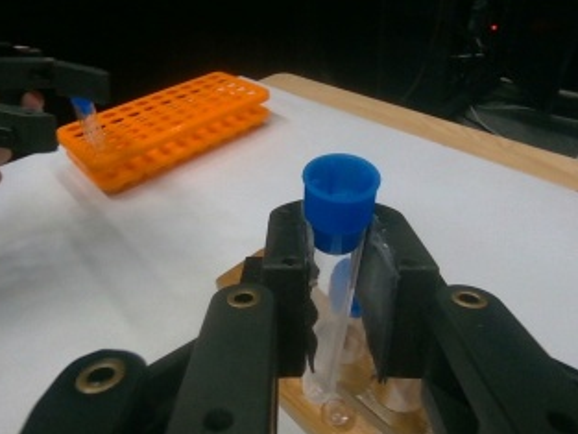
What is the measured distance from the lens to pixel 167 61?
122.6cm

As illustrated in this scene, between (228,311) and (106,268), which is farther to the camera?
(106,268)

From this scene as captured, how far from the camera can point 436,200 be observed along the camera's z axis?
15.28 inches

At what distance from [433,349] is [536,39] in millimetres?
1975

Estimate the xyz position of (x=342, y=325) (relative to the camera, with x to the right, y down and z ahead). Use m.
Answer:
(0.013, 0.026, 0.097)

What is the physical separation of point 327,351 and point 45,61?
298mm

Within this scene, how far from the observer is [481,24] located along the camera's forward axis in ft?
6.02

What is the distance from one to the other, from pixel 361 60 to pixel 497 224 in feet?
4.72

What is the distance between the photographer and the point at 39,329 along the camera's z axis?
308 millimetres

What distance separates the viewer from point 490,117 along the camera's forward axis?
6.038 feet

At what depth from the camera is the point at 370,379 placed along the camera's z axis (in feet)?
0.53

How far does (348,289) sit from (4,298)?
0.35 m

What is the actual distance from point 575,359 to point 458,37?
1736mm

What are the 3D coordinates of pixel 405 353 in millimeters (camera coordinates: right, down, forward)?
(23, 27, 80)

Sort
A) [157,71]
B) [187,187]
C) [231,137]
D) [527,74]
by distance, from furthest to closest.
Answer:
1. [527,74]
2. [157,71]
3. [231,137]
4. [187,187]

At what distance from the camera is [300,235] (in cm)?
8.6

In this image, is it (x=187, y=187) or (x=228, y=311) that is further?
(x=187, y=187)

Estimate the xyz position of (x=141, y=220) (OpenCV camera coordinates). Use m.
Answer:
(-0.148, 0.004, 0.404)

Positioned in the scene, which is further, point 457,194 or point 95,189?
point 95,189

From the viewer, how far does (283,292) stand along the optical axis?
7.7cm

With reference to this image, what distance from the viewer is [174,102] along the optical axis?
1.689 ft

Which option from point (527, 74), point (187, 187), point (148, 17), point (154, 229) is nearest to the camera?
point (154, 229)

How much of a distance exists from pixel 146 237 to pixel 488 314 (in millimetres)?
359
